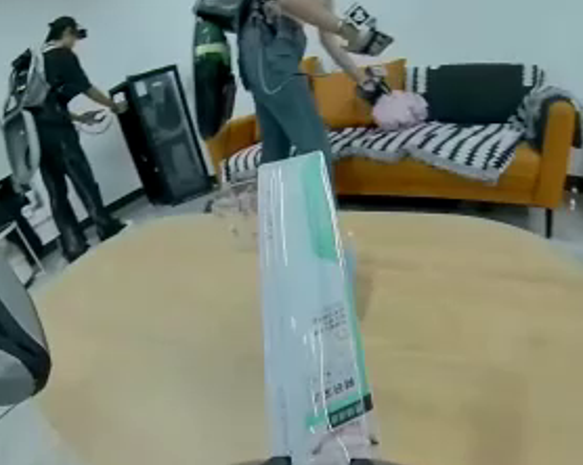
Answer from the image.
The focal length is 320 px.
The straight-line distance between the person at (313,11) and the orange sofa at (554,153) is 94 cm.
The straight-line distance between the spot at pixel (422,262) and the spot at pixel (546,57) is 165 cm.
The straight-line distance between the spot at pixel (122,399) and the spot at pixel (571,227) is 165 cm.
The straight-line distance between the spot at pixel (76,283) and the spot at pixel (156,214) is 204 cm.
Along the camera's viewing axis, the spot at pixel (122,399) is 29 cm out.
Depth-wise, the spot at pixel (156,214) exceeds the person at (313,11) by 152 cm.
